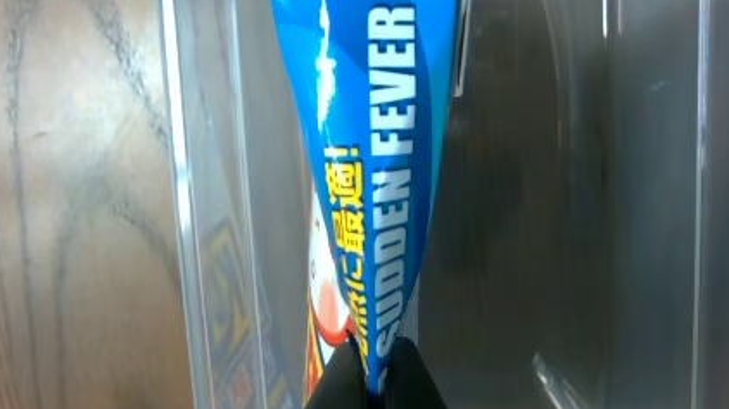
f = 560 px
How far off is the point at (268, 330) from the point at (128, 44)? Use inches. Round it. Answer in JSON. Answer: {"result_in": 5}
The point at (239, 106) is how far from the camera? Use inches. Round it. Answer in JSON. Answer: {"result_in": 9}
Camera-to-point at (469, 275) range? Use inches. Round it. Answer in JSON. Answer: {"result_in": 9}
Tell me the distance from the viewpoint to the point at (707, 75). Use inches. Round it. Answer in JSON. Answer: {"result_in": 8}
